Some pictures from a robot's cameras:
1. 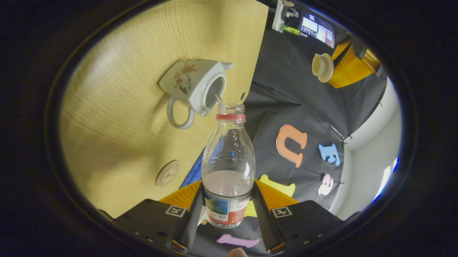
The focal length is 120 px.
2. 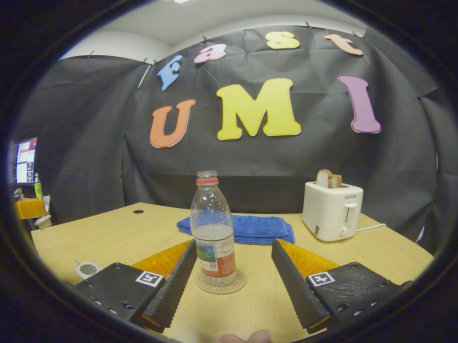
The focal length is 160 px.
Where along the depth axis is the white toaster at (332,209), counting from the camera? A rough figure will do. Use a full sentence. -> From where the picture was taken, the white toaster at (332,209) is about 29 cm away.
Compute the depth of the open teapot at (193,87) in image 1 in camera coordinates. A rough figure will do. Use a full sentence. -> The depth of the open teapot at (193,87) in image 1 is 8 cm.
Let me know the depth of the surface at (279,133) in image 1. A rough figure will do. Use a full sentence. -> The camera sees the surface at (279,133) in image 1 at a depth of 74 cm.
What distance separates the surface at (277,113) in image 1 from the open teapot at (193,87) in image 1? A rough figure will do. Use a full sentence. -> The straight-line distance between the surface at (277,113) in image 1 and the open teapot at (193,87) in image 1 is 87 cm.
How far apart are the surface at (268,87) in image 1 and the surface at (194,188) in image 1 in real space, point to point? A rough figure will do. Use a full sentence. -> The real-world distance between the surface at (268,87) in image 1 and the surface at (194,188) in image 1 is approximately 110 cm.
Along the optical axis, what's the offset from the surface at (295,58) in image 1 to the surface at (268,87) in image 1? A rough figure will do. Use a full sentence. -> From the viewpoint, the surface at (268,87) in image 1 is farther than the surface at (295,58) in image 1 by approximately 32 cm.
